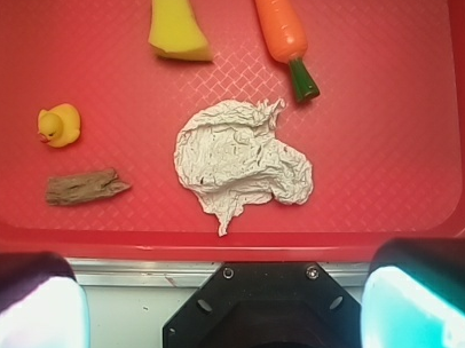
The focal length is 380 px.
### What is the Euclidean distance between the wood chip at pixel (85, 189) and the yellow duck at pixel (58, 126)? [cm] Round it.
About 5 cm.

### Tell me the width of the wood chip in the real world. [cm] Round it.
About 2 cm.

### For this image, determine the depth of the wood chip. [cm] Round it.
About 29 cm.

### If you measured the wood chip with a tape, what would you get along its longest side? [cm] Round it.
About 6 cm.

